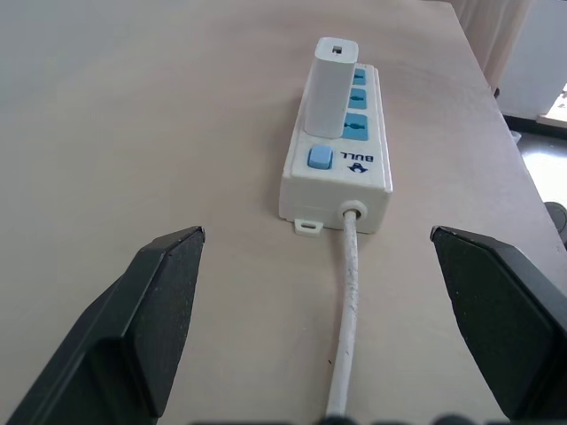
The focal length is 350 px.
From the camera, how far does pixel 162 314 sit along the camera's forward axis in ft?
0.230

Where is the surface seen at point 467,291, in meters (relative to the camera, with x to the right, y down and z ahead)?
(0.045, 0.019, 0.085)

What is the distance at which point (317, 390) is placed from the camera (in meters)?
0.136

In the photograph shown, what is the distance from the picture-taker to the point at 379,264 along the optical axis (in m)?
0.186

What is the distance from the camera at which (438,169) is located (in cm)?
24.8

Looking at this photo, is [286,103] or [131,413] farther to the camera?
[286,103]

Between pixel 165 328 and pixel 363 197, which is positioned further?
pixel 363 197

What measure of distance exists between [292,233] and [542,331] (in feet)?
0.463

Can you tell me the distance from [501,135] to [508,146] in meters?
0.016

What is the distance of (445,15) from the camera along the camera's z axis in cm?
54.9

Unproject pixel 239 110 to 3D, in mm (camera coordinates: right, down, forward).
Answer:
(-36, -85, 283)

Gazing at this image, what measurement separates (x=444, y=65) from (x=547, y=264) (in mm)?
281

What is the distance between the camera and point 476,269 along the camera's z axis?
8.1 centimetres

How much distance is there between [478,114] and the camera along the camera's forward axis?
0.314 m

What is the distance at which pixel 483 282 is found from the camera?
0.078 meters

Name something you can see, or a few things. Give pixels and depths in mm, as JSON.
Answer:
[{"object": "white charger", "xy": [330, 86], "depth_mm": 175}, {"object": "power strip", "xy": [341, 173], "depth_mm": 178}]

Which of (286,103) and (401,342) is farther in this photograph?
(286,103)

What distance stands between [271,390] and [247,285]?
0.049m
